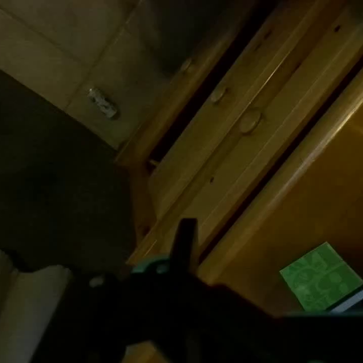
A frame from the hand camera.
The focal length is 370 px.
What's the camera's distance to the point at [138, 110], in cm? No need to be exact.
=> roughly 103 cm
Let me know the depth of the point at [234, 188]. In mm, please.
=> roughly 432 mm
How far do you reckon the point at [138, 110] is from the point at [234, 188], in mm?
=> roughly 655 mm
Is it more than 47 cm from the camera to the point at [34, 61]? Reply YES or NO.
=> YES
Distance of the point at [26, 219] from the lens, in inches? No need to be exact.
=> roughly 44 in
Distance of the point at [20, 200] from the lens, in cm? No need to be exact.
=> roughly 108 cm
